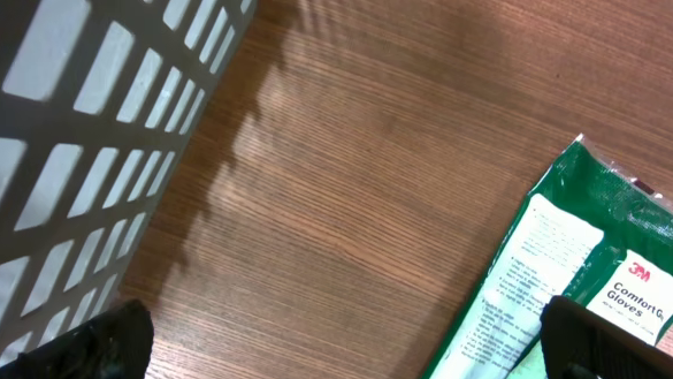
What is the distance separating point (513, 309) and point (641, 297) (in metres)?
0.087

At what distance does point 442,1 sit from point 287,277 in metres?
0.214

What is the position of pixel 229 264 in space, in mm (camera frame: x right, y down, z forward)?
(-72, 50, 253)

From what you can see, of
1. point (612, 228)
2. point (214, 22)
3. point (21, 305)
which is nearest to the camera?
point (21, 305)

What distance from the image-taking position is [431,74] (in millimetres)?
250

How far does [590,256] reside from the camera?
23.9 centimetres

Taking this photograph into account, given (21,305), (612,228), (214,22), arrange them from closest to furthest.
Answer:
1. (21,305)
2. (214,22)
3. (612,228)

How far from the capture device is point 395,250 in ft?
0.830

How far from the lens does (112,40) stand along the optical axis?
117 millimetres

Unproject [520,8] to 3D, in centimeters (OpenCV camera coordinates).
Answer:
(12.6, -12.4, 24.9)

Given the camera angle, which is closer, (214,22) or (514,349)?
(214,22)

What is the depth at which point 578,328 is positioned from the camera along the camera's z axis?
0.076m

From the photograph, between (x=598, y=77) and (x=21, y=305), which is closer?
(x=21, y=305)

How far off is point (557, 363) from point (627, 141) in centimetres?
24.0

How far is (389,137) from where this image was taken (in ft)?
0.824

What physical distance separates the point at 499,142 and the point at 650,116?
0.358ft

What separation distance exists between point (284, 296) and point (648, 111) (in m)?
0.282

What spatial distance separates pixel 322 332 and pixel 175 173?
0.478ft

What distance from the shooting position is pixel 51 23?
9.2cm

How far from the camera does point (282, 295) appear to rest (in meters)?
0.254

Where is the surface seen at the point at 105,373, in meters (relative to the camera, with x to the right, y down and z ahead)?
(-0.051, 0.041, 0.083)

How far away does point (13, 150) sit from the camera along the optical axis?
0.101 m
